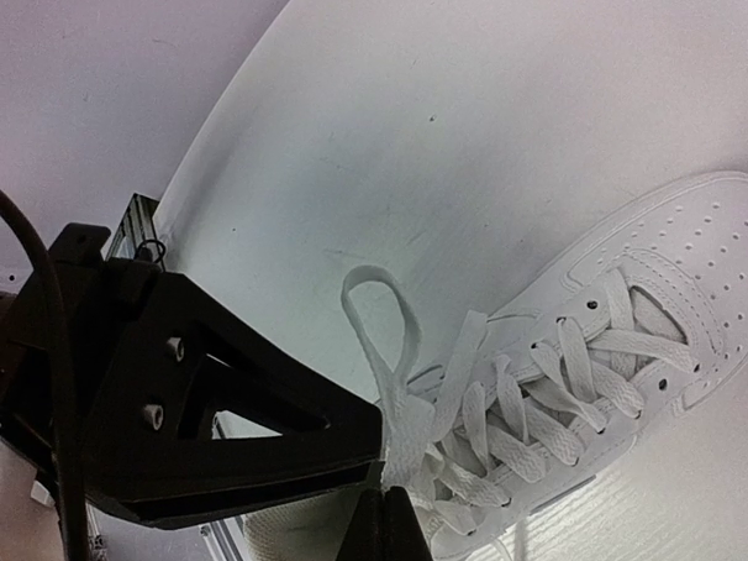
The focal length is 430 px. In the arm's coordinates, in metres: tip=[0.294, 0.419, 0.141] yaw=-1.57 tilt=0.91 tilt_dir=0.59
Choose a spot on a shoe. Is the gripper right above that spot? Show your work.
Shoe: pixel (651, 310)
Where the gripper would land: (457, 476)
Error right in the image ≈ 0.061 m
Error up in the image ≈ 0.050 m
Image right, in the arm's axes = (cos(yaw), sin(yaw)) = (cos(-1.57), sin(-1.57)) = (0.001, -1.000)
Image up, in the arm's axes = (-sin(yaw), cos(yaw)) = (1.000, 0.001)
Move = error right × image right + error up × image up = 0.061 × (0.001, -1.000) + 0.050 × (1.000, 0.001) = (0.050, -0.061) m
Goal = tip + move = (0.294, 0.419) + (0.050, -0.061) = (0.344, 0.358) m
Length of the move = √(0.050² + (-0.061)²) = 0.079 m
Lined up (within 0.02 m)? 0.079 ≥ 0.02, so no
